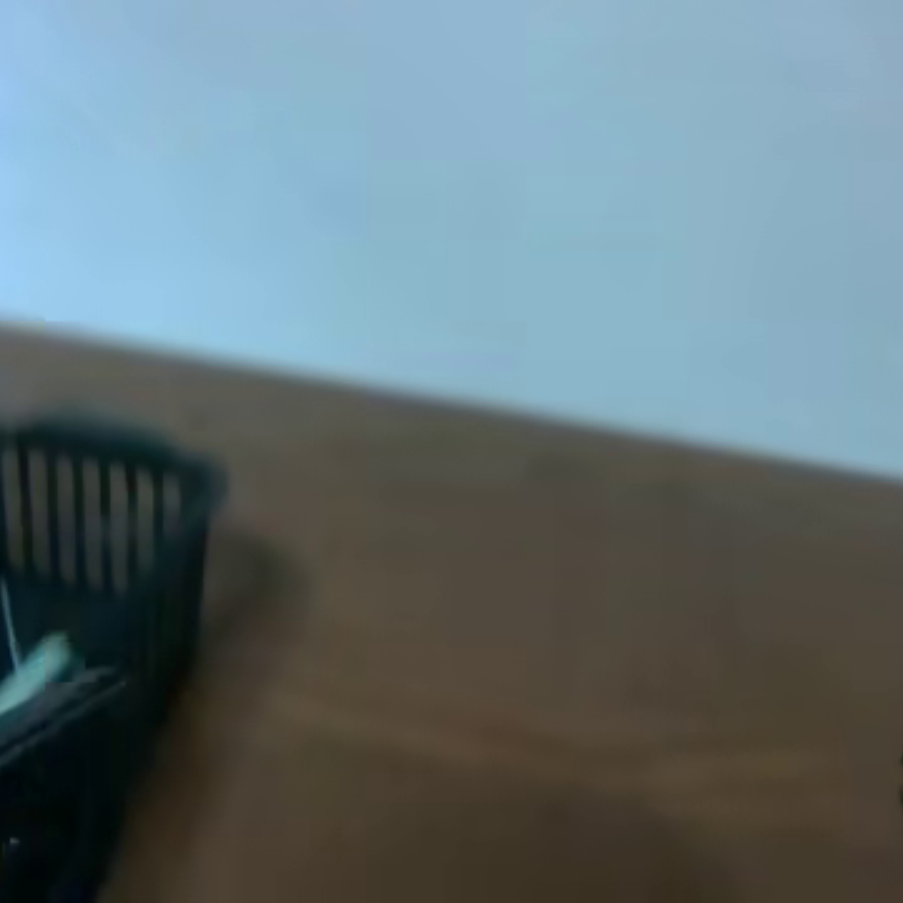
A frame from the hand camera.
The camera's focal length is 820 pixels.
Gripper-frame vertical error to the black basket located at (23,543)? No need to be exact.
down 12 cm
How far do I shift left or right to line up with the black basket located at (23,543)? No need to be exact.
left 22 cm
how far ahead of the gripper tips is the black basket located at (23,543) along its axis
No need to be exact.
24 cm
